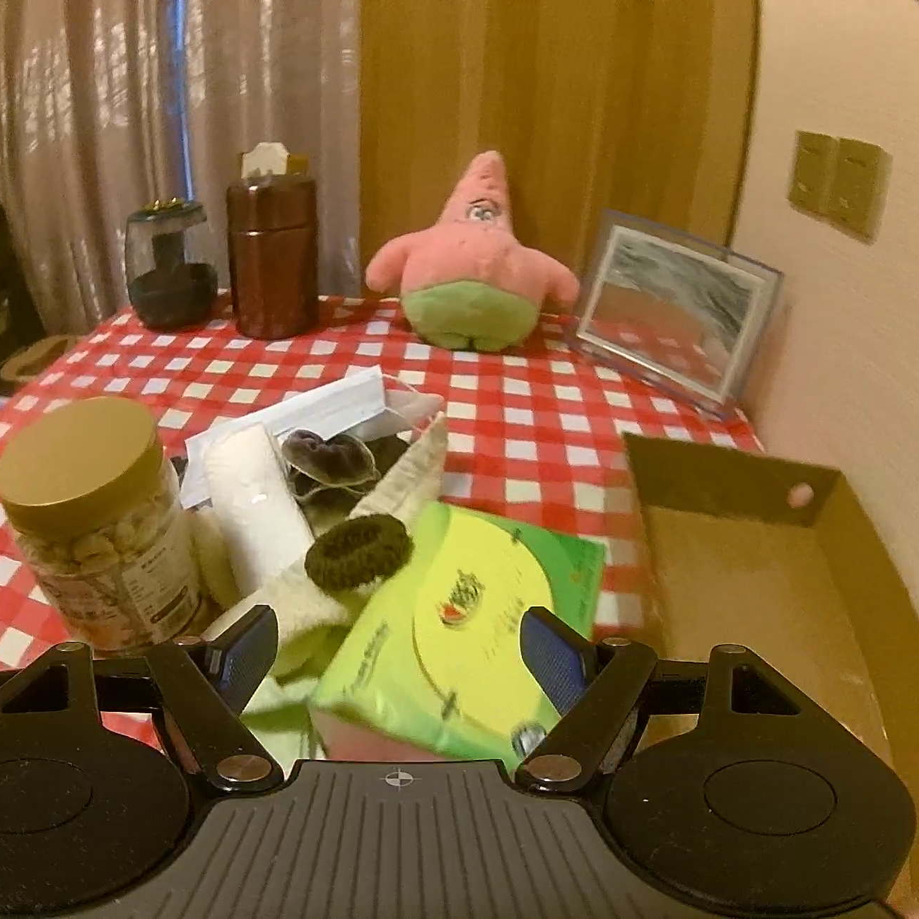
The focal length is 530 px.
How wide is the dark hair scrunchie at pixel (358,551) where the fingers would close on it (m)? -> 0.053 m
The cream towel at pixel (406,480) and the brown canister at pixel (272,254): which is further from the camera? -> The brown canister
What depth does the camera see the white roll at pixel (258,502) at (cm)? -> 30.4 cm
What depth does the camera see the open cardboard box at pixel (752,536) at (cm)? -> 35.7 cm
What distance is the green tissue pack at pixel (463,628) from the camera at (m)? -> 0.209 m
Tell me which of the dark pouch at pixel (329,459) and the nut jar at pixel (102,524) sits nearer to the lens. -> The nut jar
